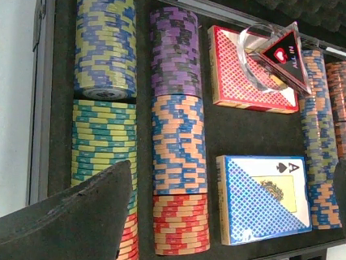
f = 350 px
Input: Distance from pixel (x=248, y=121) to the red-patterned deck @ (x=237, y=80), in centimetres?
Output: 3.5cm
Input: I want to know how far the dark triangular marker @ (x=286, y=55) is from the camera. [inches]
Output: 11.6in
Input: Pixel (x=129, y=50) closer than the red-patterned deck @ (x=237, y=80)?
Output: yes
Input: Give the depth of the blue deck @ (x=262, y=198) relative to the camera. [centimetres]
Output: 26.8cm
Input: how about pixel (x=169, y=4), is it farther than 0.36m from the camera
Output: no
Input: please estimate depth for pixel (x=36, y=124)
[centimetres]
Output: 22.9cm
